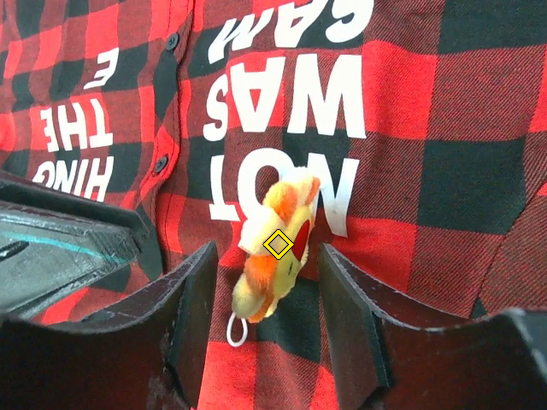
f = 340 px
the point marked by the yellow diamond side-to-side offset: 0.4 cm right
